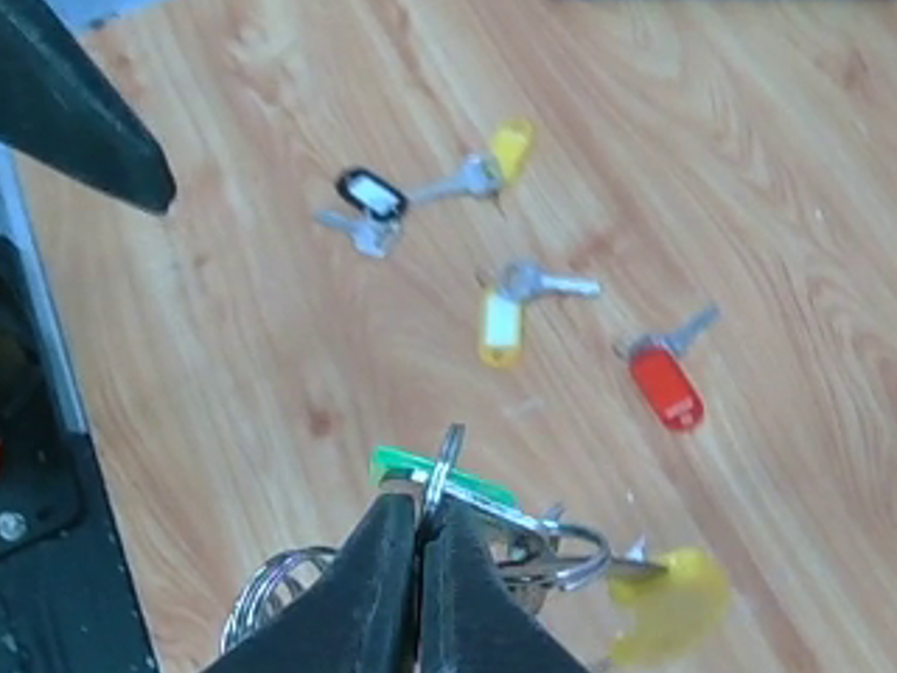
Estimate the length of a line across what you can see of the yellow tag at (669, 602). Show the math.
True size ~ 4.6 cm
Edge pixels: (668, 554), (672, 658)
Apparent size = sqrt((672 - 668)**2 + (658 - 554)**2) = 104 px
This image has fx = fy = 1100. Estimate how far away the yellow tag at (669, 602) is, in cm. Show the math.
Depth = focal length * true size / apparent size = 1100 * 4.6 / 104 = 48.7 cm
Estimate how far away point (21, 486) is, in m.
0.566
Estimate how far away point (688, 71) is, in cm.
62.4
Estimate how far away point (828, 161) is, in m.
0.582
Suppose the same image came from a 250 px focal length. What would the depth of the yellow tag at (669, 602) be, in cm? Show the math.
Depth = focal length * true size / apparent size = 250 * 4.6 / 104 = 11.1 cm
